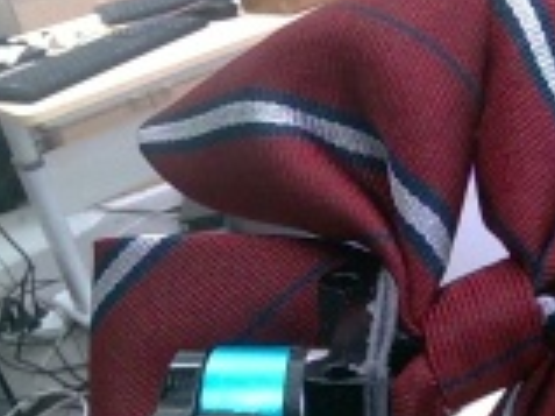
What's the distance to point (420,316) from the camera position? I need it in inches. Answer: I'd say 3.7 in.
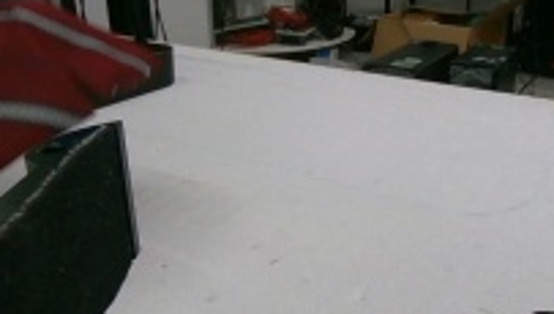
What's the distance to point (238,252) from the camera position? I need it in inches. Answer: I'd say 10.0 in.
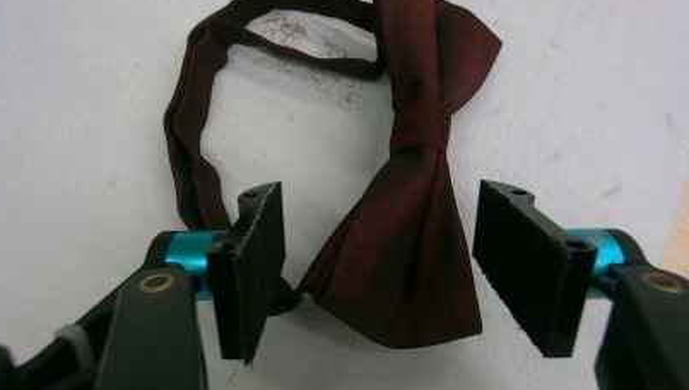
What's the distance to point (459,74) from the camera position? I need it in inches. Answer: I'd say 4.1 in.
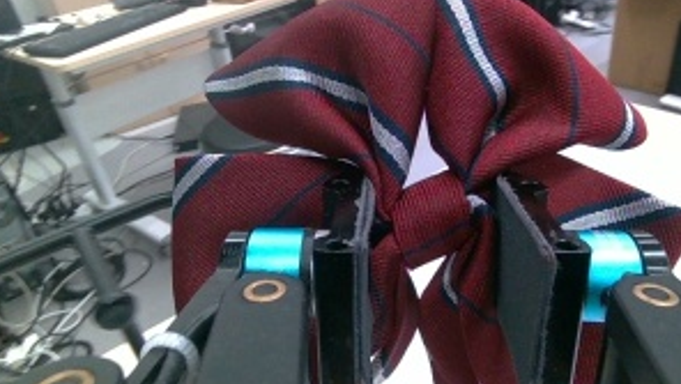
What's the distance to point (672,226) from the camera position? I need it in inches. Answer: I'd say 3.7 in.
